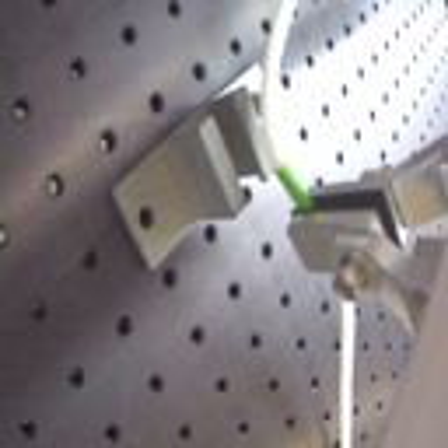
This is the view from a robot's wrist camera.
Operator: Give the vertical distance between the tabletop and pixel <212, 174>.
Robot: approximately 2.6 cm
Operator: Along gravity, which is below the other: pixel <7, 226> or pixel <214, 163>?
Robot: pixel <7, 226>
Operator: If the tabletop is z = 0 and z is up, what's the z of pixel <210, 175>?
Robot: approximately 2.5 cm
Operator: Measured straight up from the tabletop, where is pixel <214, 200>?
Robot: approximately 2.1 cm
